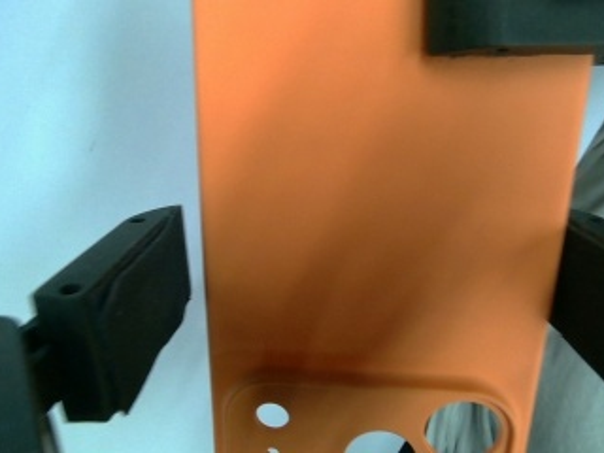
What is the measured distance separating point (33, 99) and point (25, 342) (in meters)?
0.103

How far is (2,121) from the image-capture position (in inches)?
5.37

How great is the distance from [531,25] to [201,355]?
0.164 metres

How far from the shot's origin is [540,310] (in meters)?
0.079

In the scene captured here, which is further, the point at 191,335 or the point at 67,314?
the point at 191,335

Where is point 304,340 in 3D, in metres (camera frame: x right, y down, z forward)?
(0.001, 0.024, 0.085)

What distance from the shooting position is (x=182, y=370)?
6.94 inches

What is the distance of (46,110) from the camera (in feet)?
0.454

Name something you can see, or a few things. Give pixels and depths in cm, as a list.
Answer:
- case (387, 218): 7.7 cm

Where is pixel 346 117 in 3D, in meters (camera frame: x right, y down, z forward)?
(0.008, -0.020, 0.073)

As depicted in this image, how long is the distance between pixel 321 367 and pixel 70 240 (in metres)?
0.111

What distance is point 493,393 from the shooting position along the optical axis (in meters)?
0.094

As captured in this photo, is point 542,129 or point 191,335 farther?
point 191,335

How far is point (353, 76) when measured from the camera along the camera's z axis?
0.234 ft

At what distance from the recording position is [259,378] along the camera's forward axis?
0.088 m

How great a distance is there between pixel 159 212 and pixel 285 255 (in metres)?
0.031

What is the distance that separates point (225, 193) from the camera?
3.14 inches
